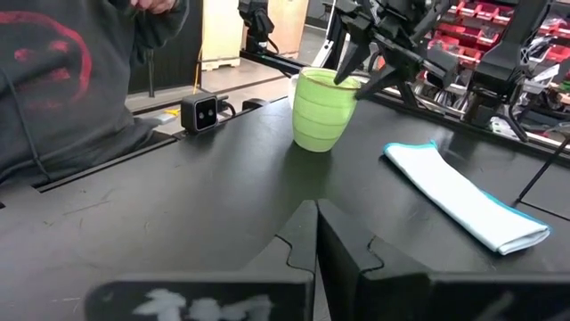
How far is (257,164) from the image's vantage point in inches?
14.97

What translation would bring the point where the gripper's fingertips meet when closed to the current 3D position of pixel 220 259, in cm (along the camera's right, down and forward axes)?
(-6.7, 6.5, 13.6)

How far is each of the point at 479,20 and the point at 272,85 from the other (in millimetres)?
2086

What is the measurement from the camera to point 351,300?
6.3 centimetres

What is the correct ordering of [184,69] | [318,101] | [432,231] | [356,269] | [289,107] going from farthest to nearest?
1. [184,69]
2. [289,107]
3. [318,101]
4. [432,231]
5. [356,269]

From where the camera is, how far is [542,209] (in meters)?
0.404

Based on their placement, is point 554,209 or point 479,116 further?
point 479,116

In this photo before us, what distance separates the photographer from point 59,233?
9.42 inches

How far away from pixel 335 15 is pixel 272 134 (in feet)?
1.331

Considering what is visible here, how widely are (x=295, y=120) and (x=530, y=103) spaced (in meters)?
2.191

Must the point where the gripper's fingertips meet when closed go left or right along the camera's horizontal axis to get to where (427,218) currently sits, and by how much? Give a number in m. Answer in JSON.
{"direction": "right", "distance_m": 0.157}

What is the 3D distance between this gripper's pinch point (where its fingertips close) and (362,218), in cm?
23.2

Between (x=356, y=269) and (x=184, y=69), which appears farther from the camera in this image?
(x=184, y=69)

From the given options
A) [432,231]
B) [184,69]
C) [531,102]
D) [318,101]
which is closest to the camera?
[432,231]

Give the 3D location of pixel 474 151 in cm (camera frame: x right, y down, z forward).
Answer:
(35.8, -2.0, 54.6)

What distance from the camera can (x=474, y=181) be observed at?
44.1cm

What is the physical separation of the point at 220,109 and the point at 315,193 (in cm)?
21.1

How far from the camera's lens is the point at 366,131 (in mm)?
537

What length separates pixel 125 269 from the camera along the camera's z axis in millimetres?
222

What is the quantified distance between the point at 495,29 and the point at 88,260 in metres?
2.406

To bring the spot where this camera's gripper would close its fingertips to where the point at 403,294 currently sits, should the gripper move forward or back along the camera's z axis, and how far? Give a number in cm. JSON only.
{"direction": "back", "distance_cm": 7.0}

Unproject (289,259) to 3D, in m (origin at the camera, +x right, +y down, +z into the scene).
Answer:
(0.001, 0.021, 0.062)

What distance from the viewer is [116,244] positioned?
0.786ft

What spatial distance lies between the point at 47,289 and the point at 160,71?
8.643 feet

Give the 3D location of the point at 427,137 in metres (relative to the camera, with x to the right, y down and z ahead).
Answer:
(0.275, -0.047, 0.562)

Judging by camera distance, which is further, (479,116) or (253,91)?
(253,91)

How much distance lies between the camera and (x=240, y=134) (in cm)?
44.2
